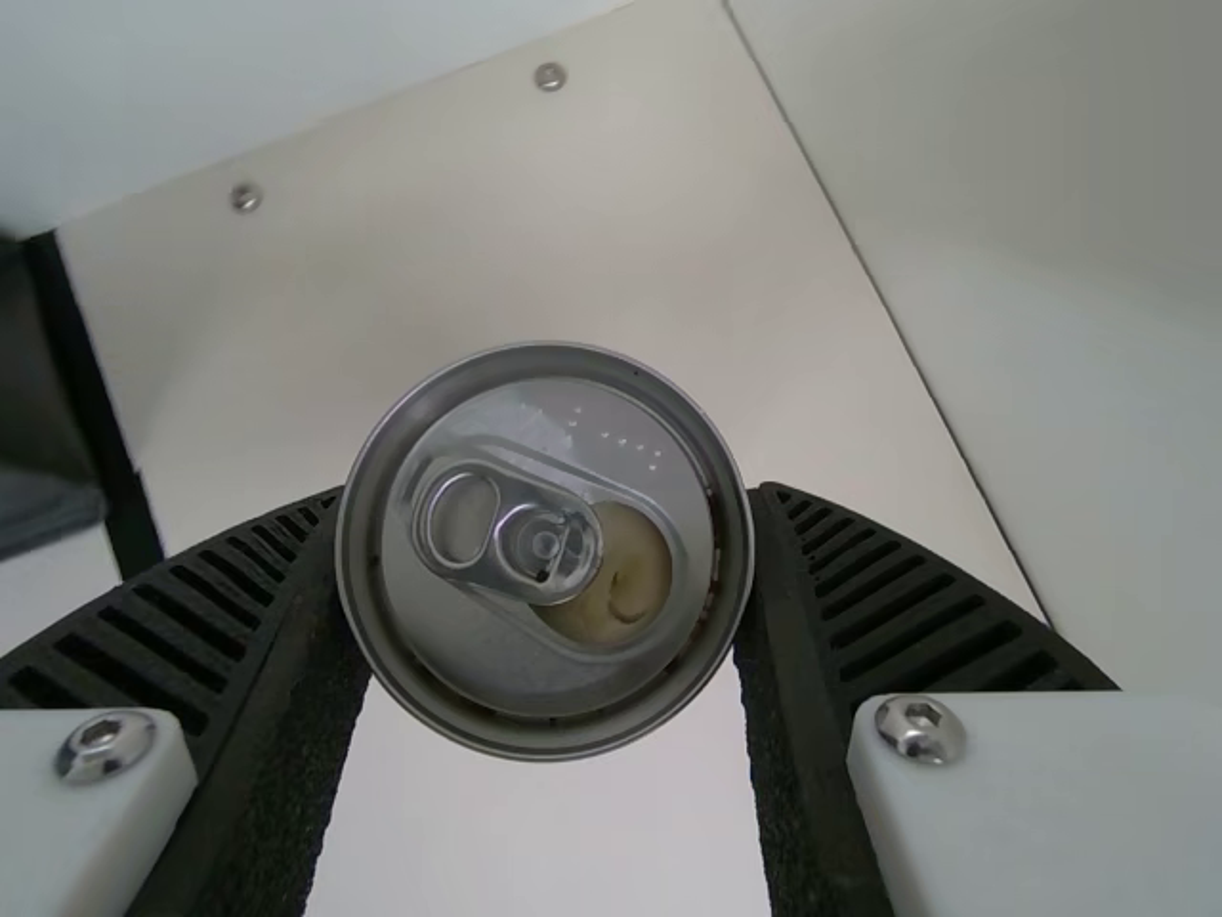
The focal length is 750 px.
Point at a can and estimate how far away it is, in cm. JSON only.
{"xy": [545, 543], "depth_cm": 9.7}
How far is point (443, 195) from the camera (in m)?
0.311
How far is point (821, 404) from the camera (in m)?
0.294
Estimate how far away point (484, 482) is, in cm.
9.9
